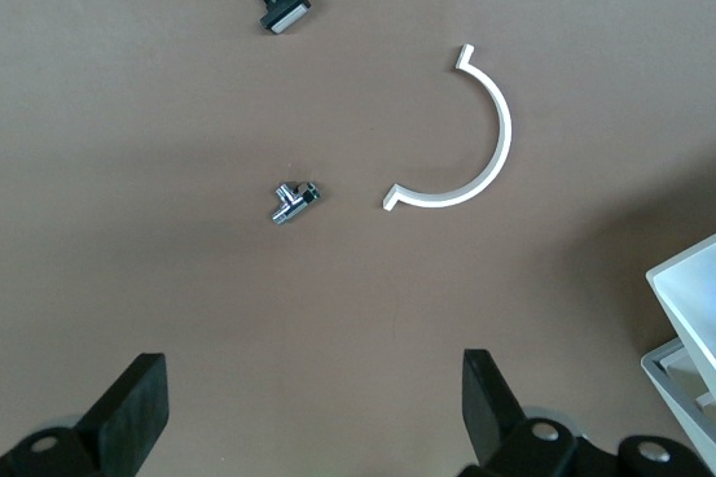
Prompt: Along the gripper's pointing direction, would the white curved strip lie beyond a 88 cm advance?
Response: no

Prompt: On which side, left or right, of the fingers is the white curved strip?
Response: Compared with the jaws, the white curved strip is off to the right.

